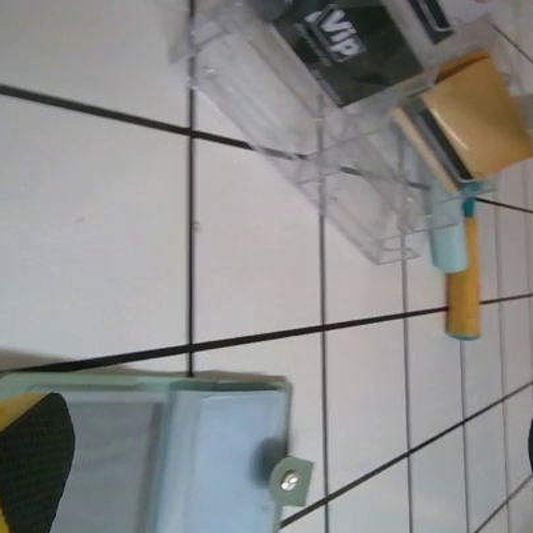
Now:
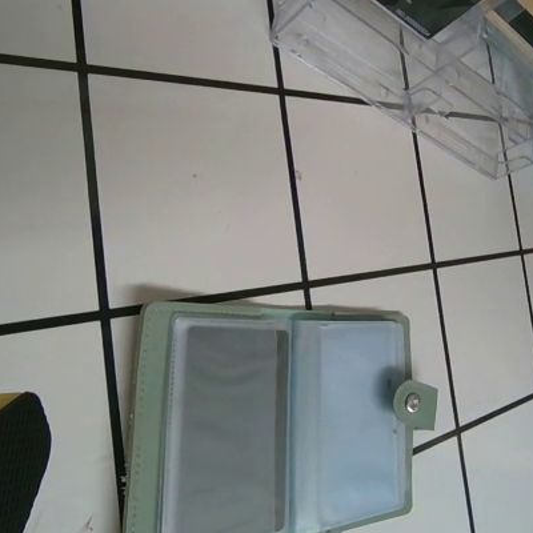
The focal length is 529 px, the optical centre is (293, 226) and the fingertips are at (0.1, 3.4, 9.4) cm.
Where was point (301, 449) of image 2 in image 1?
out of view
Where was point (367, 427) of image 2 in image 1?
[237, 506]
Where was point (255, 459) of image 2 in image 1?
out of view
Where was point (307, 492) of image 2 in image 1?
out of view
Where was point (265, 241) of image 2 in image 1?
[151, 299]
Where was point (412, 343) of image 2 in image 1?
[293, 411]
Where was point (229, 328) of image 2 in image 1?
[97, 402]
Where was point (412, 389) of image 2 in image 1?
[290, 466]
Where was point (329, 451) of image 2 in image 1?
out of view
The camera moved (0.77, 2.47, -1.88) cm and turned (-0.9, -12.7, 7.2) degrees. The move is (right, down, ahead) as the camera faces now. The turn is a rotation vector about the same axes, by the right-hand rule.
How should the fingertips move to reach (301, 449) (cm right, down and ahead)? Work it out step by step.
Match in image 1: out of view, so can't triangulate
Depth by eye ~ 23.9 cm
Right of the camera = (x - centre x) * depth / focal length = (301 - 293) * 23.9 / 529 = 0.4 cm
Down from the camera = (y - centre y) * depth / focal length = (449 - 226) * 23.9 / 529 = 10.1 cm
Offset = (right, down, depth) - fingertips = (0.4, 10.1, 23.9) - (0.1, 3.4, 9.4) = (0.3, 6.7, 14.5) cm
Would the fingertips close on that exact spot? no
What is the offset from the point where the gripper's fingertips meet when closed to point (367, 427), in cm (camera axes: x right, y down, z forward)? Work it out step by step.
Match in image 1: (237, 506)
Lens distortion: small
With the camera's turn undone = (237, 506) rotated by (0.9, 12.7, -7.2) degrees = (390, 495)
Parallax in y = 495 - 427 = 68 px
Pixels from centre = 495 - 226 = 269 px
Depth = (focal length * move down - pixels from centre * move ahead) / parallax = (529 * 2.47 - 269 * (-1.88)) / 68 = (1306.63 - (-505.72)) / 68 = 1812.35 / 68 = 26.7 cm
Right of the camera = (x - centre x) * depth / focal length = (367 - 293) * 26.7 / 529 = 3.7 cm
Down from the camera = (y - centre y) * depth / focal length = (427 - 226) * 26.7 / 529 = 10.1 cm
Offset = (right, down, depth) - fingertips = (3.7, 10.1, 26.7) - (0.1, 3.4, 9.4) = (3.6, 6.7, 17.3) cm
Would the fingertips close on that exact spot? no
